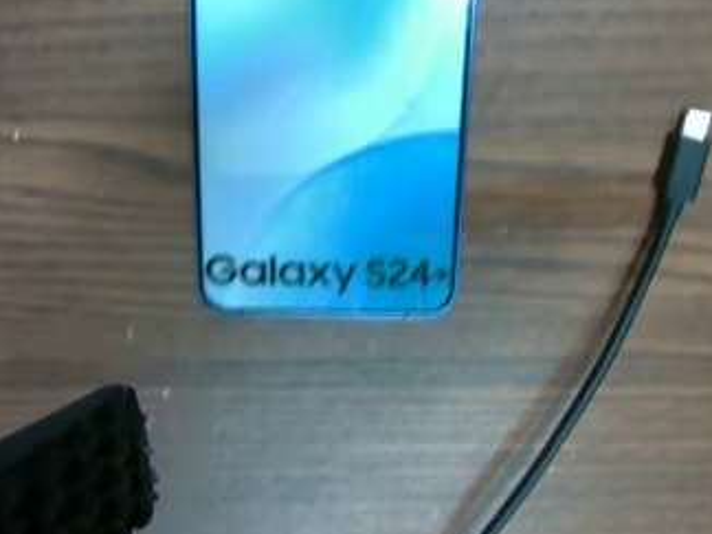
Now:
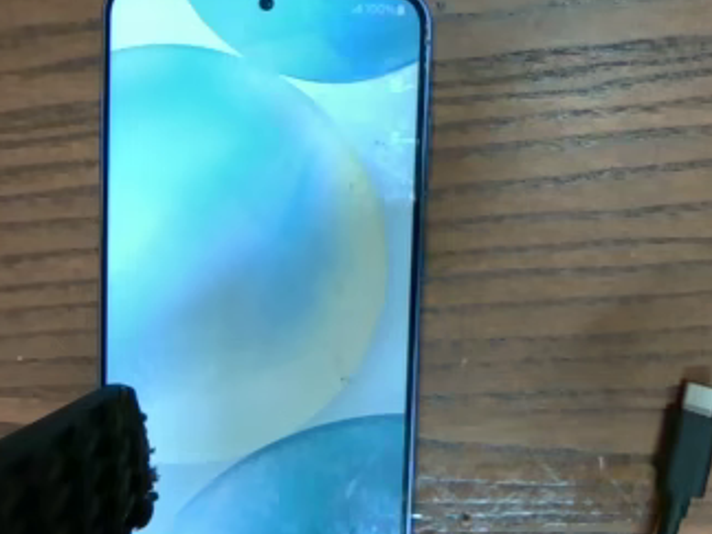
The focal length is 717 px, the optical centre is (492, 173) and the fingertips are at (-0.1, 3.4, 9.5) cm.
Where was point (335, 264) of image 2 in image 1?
[396, 2]
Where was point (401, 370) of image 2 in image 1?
[457, 94]
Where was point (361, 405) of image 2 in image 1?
[424, 122]
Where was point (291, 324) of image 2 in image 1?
[361, 53]
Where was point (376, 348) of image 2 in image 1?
[437, 73]
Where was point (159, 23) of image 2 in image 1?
out of view
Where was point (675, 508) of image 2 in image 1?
[670, 212]
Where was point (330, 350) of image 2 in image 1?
[391, 77]
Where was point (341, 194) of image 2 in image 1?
out of view
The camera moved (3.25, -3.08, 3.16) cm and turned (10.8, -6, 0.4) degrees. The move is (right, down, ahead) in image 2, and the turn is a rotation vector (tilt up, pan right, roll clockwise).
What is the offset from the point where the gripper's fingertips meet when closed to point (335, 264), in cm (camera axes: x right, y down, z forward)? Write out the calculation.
Same point in image 1: (396, 2)
Lens distortion: small
Without the rotation = (396, 2) rotated by (-10.8, 6, -0.4) degrees = (473, 142)
Shift in x = 473 - 335 = 138 px
Pixels from centre = 473 - 492 = -19 px
Depth = (focal length · move right - pixels from centre · move ahead) / shift = (717 · 3.25 - (-19) · 3.16) / 138 = (2330.25 - (-60.04)) / 138 = 2390.29 / 138 = 17.3 cm
Right of the camera = (x - centre x) · depth / focal length = (335 - 492) · 17.3 / 717 = -3.8 cm
Down from the camera = (y - centre y) · depth / focal length = (264 - 173) · 17.3 / 717 = 2.2 cm
Offset = (right, down, depth) - fingertips = (-3.8, 2.2, 17.3) - (-0.1, 3.4, 9.5) = (-3.7, -1.2, 7.8) cm
Between the fingers? no
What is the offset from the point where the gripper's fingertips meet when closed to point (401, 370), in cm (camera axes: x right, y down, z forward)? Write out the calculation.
Same point in image 1: (457, 94)
Lens distortion: small
Without the rotation = (457, 94) rotated by (-10.8, 6, -0.4) degrees = (532, 230)
Shift in y = 230 - 370 = -140 px
Pixels from centre = 230 - 173 = 57 px
Depth = (focal length · move down - pixels from centre · move ahead) / shift = (717 · (-3.08) - 57 · 3.16) / (-140) = (-2208.36 - 180.12) / (-140) = -2388.48 / (-140) = 17.1 cm
Right of the camera = (x - centre x) · depth / focal length = (401 - 492) · 17.1 / 717 = -2.2 cm
Down from the camera = (y - centre y) · depth / focal length = (370 - 173) · 17.1 / 717 = 4.7 cm
Offset = (right, down, depth) - fingertips = (-2.2, 4.7, 17.1) - (-0.1, 3.4, 9.5) = (-2.1, 1.3, 7.6) cm
Between the fingers? no
